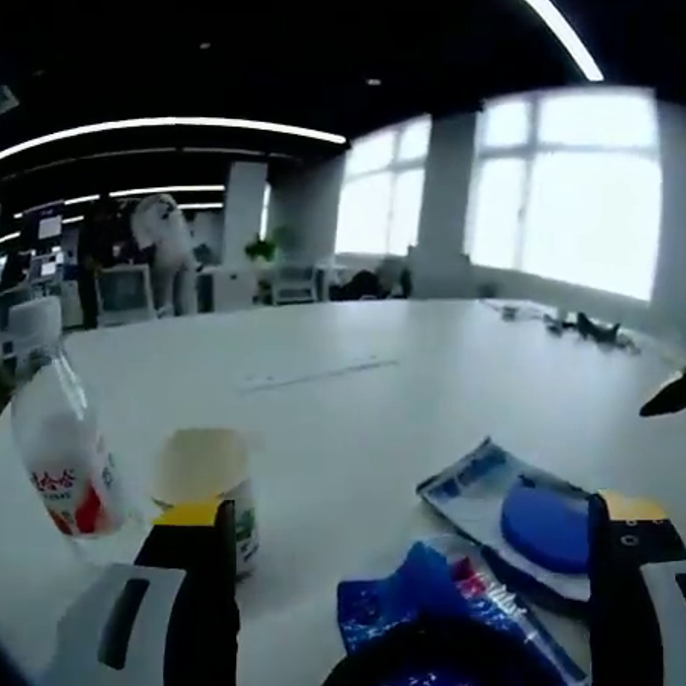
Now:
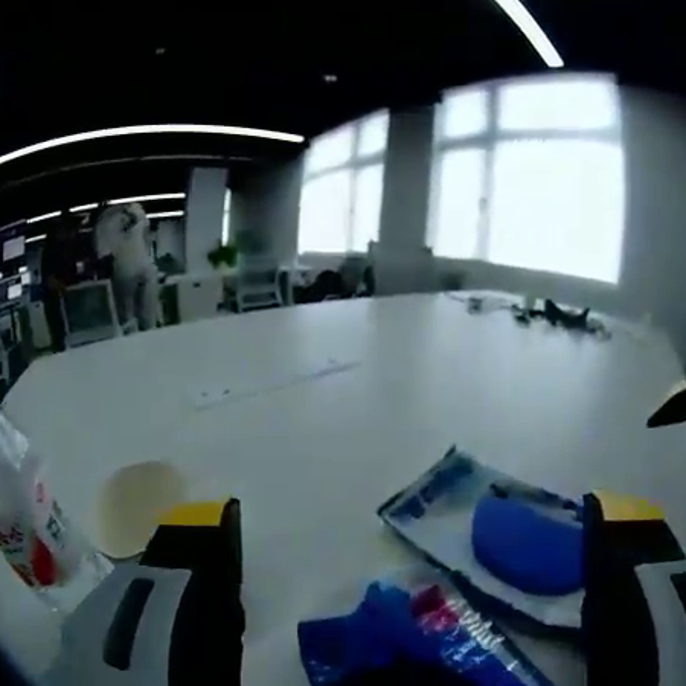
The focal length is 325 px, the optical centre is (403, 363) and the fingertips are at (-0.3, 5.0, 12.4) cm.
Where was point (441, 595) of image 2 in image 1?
[471, 567]
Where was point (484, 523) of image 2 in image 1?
[512, 508]
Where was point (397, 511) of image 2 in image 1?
[435, 490]
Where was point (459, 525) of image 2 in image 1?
[491, 507]
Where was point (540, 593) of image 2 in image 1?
[561, 571]
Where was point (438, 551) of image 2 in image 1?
[471, 527]
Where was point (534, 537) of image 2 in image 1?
[557, 523]
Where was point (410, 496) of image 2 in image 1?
[447, 478]
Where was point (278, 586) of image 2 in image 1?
[319, 549]
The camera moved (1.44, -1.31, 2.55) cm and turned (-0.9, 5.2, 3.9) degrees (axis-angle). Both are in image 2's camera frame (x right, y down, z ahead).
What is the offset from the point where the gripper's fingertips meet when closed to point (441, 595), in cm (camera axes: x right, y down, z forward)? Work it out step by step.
In image 1: (471, 567)
Lens distortion: too large to triangulate
Depth by eye ≈ 15.8 cm
Right of the camera ≈ 2.3 cm
Down from the camera ≈ 14.0 cm
From the fingertips = (right, down, depth) - fingertips = (2.3, 14.0, 15.8) - (-0.3, 5.0, 12.4) = (2.6, 9.0, 3.4) cm
Is that point where the fingertips would close? no
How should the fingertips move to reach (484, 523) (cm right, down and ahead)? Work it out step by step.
In image 1: (512, 508)
Lens distortion: too large to triangulate
Depth by eye ≈ 21.5 cm
Right of the camera ≈ 6.0 cm
Down from the camera ≈ 11.9 cm
From the fingertips = (right, down, depth) - fingertips = (6.0, 11.9, 21.5) - (-0.3, 5.0, 12.4) = (6.3, 6.9, 9.1) cm
Is that point where the fingertips would close? no
